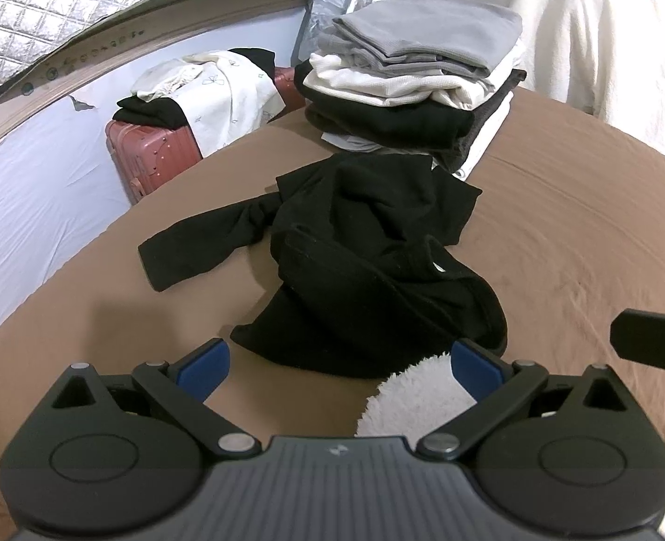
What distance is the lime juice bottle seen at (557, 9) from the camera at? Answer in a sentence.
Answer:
I don't see any lime juice bottle in this image.
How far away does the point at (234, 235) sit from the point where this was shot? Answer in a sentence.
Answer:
It's 43.0 cm away.
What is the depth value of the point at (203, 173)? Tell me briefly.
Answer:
Close to 53.8 cm.
